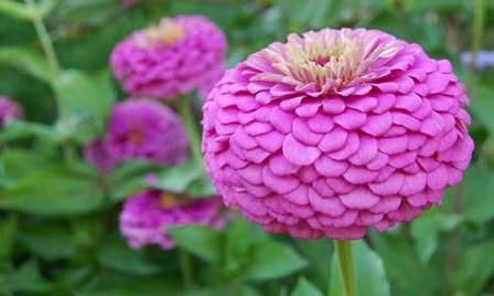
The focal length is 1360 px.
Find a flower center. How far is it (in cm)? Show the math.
Location: (330, 59)
Endpoints: (255, 77), (398, 50)
Size in pixels = √((398 − 255)² + (77 − 50)²) = 146 px
Actual size ≈ 6.0 cm
Distance from the camera = focal length × actual size / size in pixels = 1360 × 6.0 / 146 = 55.9 cm
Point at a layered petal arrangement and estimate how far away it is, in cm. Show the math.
Location: (335, 133)
Endpoints: (203, 146), (470, 119)
Size in pixels = √((470 − 203)² + (146 − 119)²) = 268 px
Actual size ≈ 10.4 cm
Distance from the camera = focal length × actual size / size in pixels = 1360 × 10.4 / 268 = 52.8 cm
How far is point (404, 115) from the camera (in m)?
0.523
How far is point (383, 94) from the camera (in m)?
0.527
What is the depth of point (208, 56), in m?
0.781
